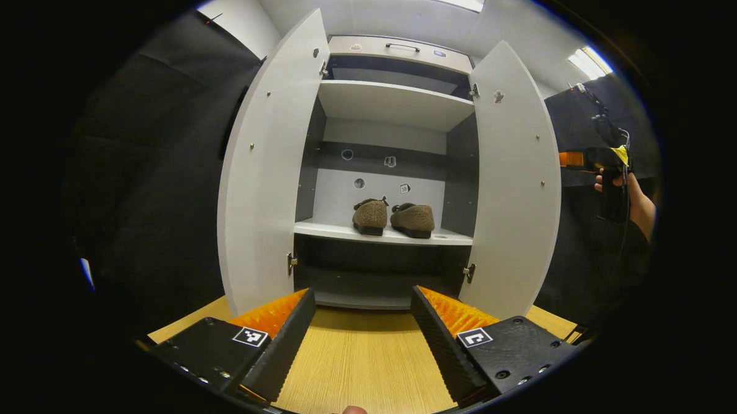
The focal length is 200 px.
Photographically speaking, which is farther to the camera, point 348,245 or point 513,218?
point 348,245

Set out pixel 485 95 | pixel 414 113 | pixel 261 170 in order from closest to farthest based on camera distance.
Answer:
pixel 261 170, pixel 485 95, pixel 414 113

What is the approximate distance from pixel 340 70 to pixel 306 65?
0.296 m

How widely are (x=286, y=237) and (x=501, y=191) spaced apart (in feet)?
1.631

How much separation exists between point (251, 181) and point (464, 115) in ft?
2.032

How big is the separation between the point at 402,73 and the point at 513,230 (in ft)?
2.044

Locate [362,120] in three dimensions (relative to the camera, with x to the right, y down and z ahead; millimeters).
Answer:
(-24, -370, 681)

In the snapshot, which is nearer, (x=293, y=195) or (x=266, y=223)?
(x=266, y=223)

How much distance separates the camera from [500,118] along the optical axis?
346mm

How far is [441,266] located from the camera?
651 mm

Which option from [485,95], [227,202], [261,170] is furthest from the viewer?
[485,95]

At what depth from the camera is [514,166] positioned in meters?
0.327

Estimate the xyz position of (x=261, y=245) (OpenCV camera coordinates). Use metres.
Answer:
(-0.173, 0.072, 0.280)

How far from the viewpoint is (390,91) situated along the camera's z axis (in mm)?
457

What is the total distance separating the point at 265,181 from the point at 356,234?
0.246 meters

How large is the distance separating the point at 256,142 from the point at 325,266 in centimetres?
55.6

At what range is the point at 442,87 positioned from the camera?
551 millimetres

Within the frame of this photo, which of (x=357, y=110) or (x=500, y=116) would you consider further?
(x=357, y=110)

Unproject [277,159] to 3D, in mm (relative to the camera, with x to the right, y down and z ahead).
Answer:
(-159, -93, 311)

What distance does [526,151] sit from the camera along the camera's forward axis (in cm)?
28.3

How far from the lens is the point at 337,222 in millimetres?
732

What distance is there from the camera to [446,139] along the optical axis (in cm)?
68.8

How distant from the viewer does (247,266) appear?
23.3 cm
